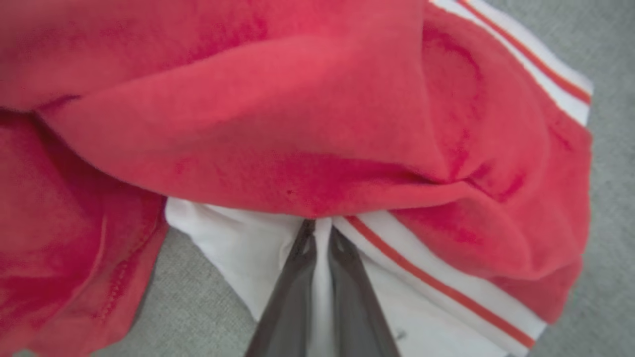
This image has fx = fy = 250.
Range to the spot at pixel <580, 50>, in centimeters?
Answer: 9.3 centimeters
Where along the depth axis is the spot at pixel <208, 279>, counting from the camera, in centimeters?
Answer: 10.4 centimeters
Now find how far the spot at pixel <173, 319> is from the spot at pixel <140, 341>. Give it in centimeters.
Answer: 2.0 centimeters
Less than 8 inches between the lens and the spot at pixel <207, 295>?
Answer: Yes
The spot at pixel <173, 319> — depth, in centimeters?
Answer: 10.5 centimeters
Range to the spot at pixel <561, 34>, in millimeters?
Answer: 94 millimeters
